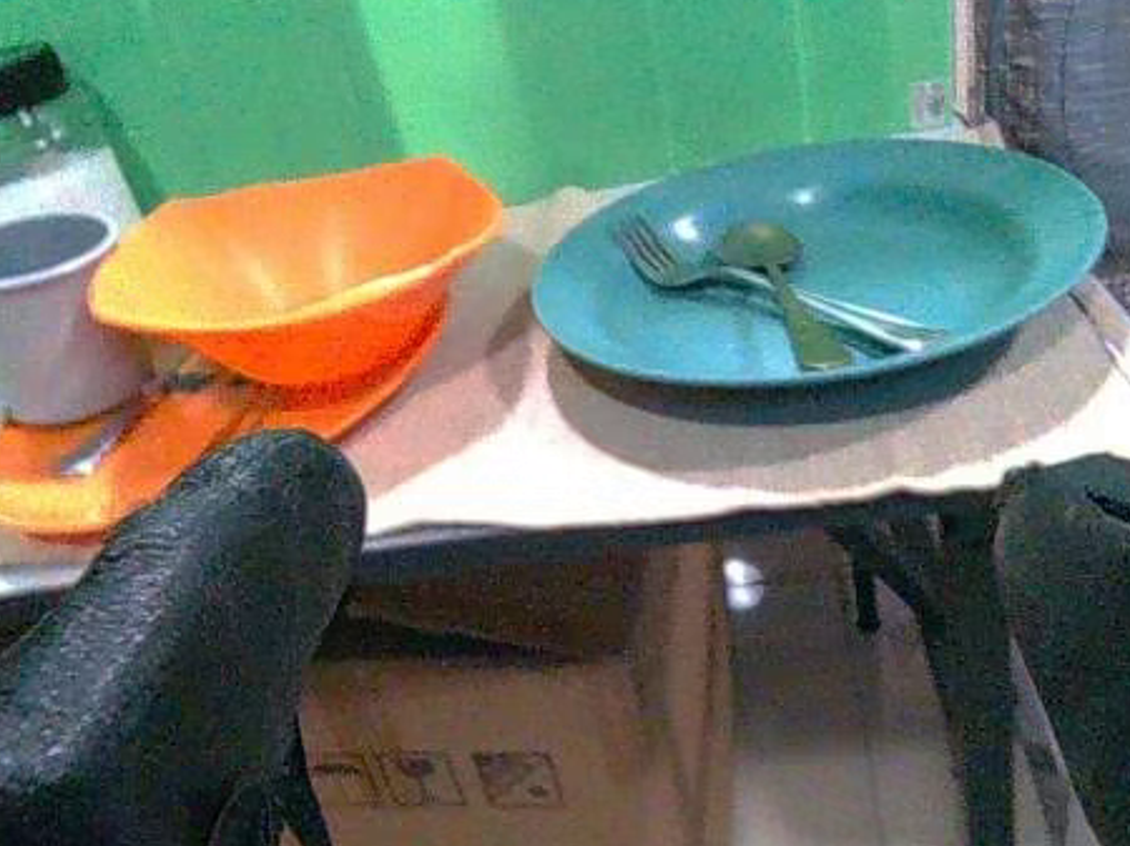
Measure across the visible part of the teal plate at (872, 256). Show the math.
Real span ≈ 21.6 cm
Opposite edges: (533, 302), (1105, 226)
Apparent span = √((1105 − 533)² + (302 − 226)²) = 577 px
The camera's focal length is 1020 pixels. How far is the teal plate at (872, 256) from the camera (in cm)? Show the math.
Distance from the camera = focal length × real span ÷ apparent span = 1020 × 21.6 ÷ 577 = 38.2 cm
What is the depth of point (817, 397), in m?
0.355
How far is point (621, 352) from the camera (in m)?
0.398
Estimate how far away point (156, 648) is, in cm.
6.4
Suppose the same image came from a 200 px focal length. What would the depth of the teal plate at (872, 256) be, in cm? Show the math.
Distance from the camera = focal length × real span ÷ apparent span = 200 × 21.6 ÷ 577 = 7.5 cm
